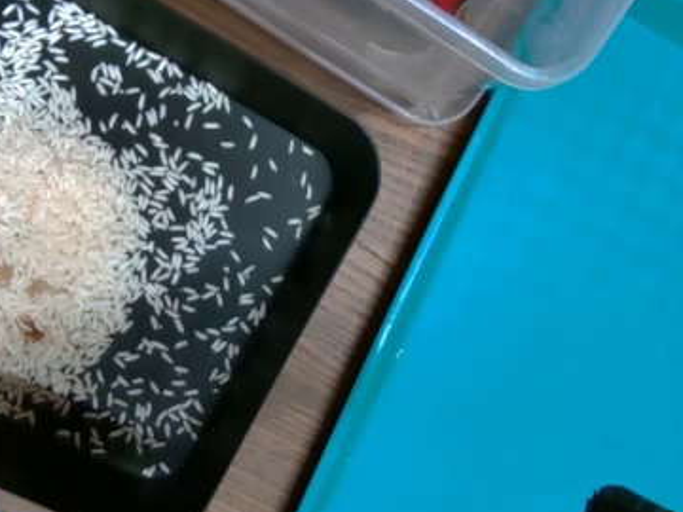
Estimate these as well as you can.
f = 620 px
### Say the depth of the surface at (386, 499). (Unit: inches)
The surface at (386, 499) sits about 11.4 inches away.

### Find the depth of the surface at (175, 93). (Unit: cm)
Roughly 25.6 centimetres from the viewpoint.

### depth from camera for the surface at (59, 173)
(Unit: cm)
About 24.7 centimetres.

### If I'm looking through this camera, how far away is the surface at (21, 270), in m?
0.245 metres or so.

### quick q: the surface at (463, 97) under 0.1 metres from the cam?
no

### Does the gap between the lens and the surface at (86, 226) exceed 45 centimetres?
no

